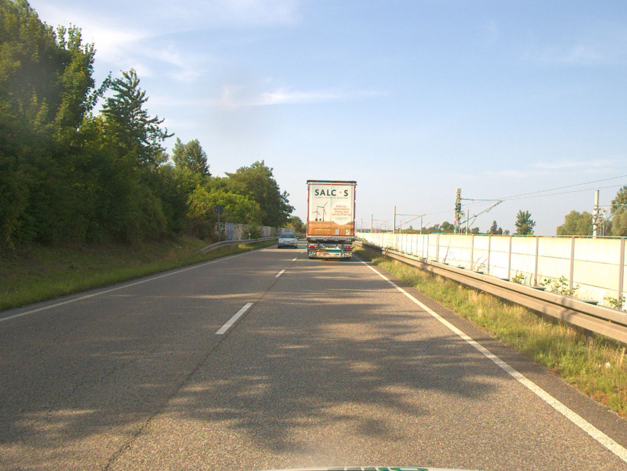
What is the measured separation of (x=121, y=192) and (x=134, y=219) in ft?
5.17

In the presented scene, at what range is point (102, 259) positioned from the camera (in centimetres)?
2606

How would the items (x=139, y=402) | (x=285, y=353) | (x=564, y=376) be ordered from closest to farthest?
(x=139, y=402), (x=564, y=376), (x=285, y=353)

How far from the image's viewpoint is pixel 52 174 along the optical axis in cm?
2397

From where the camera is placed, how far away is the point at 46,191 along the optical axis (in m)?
23.6

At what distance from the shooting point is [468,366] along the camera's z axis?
7.36 metres

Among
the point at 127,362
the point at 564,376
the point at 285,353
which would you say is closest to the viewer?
the point at 564,376

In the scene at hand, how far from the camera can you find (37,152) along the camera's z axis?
2399cm

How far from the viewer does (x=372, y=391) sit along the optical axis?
620 cm

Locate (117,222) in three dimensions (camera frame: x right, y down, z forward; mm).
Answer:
(-8981, -565, 29538)

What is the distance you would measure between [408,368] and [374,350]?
1.06m

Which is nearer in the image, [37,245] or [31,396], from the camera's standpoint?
[31,396]

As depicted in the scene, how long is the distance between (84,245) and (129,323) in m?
18.6

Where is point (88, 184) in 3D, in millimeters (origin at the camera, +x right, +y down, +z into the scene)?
(-10044, -2168, 28815)

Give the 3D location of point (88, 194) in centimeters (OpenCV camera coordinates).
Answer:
(-983, -173, 2817)

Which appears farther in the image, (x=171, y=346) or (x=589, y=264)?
(x=589, y=264)

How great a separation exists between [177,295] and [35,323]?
4.79 metres

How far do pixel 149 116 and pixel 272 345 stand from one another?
3408 cm

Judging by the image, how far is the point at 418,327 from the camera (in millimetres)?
10323

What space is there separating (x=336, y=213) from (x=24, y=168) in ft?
48.7

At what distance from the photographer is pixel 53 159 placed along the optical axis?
85.6 ft

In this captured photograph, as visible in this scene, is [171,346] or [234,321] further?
[234,321]

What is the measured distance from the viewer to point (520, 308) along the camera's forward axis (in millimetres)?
10646
